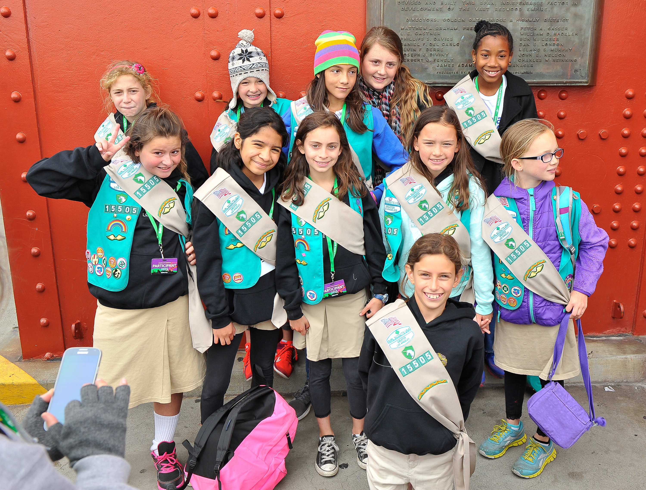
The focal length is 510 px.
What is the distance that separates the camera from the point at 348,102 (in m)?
2.94

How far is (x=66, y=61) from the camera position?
311 centimetres

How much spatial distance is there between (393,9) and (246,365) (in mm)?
2450

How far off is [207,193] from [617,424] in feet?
8.98

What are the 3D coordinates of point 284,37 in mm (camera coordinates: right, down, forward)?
(-245, -1307, 3195)

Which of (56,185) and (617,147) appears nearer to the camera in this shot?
(56,185)

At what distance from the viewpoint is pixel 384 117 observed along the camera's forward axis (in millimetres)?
3062

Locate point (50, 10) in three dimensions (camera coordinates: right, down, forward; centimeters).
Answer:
(-163, -140, 304)

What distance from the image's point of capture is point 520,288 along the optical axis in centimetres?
256

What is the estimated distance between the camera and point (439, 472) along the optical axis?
2.11 meters

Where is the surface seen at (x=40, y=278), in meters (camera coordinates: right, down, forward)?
(-1.88, 0.22, 3.37)

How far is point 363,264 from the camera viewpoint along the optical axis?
2658 millimetres

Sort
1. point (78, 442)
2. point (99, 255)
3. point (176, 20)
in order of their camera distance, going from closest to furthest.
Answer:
point (78, 442) → point (99, 255) → point (176, 20)

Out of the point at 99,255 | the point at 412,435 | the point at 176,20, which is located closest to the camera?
the point at 412,435

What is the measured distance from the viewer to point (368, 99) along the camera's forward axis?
10.1 ft

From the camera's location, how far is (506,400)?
2.81 m

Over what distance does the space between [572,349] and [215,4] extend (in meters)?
2.85

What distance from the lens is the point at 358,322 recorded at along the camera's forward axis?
8.79ft

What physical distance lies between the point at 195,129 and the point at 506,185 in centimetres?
195

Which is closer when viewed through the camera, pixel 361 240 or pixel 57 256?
pixel 361 240

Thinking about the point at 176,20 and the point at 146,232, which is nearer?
the point at 146,232

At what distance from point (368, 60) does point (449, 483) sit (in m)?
2.26

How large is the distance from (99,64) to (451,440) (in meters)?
2.90
